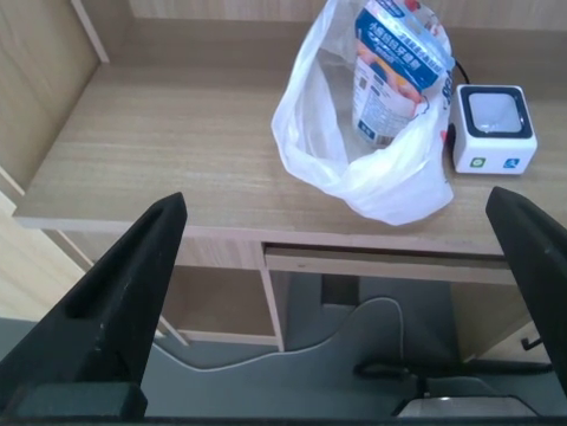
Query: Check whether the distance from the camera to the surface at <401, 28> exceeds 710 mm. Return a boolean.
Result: False
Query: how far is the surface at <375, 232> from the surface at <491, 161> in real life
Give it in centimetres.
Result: Roughly 19.1 cm.
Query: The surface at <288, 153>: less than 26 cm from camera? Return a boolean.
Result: False
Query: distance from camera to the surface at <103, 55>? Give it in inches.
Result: Roughly 26.8 in.
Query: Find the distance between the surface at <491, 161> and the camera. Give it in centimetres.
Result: Roughly 50.5 cm.
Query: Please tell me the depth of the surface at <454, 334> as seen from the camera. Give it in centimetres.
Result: Roughly 110.1 cm.
